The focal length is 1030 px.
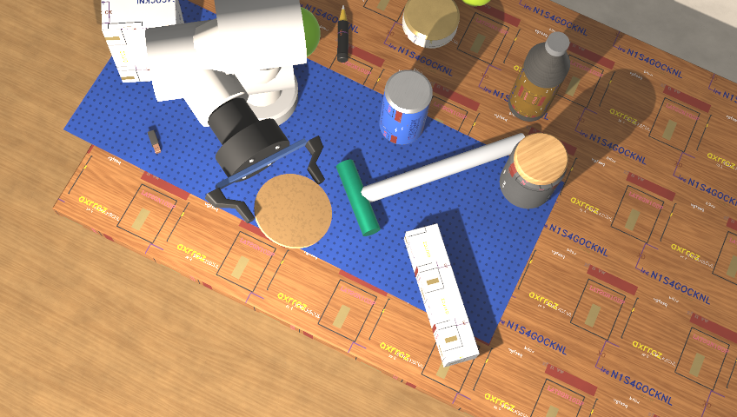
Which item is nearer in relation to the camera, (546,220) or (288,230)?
(288,230)

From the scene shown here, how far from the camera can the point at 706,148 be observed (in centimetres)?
153.5

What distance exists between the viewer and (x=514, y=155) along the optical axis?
55.35 inches

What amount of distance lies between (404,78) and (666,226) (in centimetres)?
44.3

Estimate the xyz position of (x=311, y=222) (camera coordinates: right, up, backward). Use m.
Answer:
(-0.062, -0.016, -1.113)

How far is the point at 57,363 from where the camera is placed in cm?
230.3

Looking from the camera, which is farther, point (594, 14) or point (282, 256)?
point (594, 14)

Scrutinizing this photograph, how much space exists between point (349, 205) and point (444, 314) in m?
0.215

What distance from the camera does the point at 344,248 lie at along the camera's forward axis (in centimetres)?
145.6

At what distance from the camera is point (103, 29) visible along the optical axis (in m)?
1.362

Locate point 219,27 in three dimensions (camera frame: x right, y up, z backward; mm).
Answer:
(-155, 188, -1064)

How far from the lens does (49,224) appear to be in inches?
94.59

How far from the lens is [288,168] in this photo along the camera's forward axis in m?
1.489

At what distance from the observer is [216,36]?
1096 mm

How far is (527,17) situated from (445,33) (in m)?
0.147

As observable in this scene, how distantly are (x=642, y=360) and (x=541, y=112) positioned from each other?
38.5 centimetres

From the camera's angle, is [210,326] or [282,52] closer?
[282,52]
